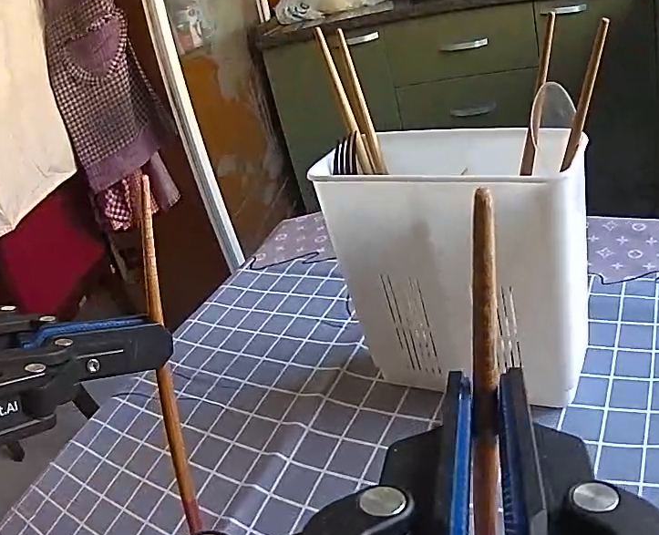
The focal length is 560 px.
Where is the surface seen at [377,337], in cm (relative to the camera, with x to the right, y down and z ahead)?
(3.0, 4.4, 35.4)

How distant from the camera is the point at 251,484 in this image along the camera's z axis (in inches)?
13.22

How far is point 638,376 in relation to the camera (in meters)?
0.310

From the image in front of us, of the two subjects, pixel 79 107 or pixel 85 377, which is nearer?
pixel 85 377

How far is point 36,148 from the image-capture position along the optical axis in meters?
1.155

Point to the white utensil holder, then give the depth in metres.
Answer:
(425, 259), 0.291 metres

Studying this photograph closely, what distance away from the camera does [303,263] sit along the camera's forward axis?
55.7 cm

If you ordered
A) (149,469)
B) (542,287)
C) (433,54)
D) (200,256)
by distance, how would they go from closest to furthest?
1. (542,287)
2. (149,469)
3. (200,256)
4. (433,54)

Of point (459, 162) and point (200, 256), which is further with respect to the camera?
point (200, 256)

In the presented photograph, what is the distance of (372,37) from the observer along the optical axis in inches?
64.96

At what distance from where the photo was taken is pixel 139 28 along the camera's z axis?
1186 millimetres

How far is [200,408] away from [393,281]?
0.195 meters

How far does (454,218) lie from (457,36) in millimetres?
1536

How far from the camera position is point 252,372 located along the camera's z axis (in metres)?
0.435

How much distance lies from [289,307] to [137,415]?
0.165m

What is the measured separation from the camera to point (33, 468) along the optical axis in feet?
4.891

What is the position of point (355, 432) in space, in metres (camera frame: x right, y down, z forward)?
(0.013, 0.105, 0.350)

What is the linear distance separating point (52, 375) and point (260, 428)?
230 mm
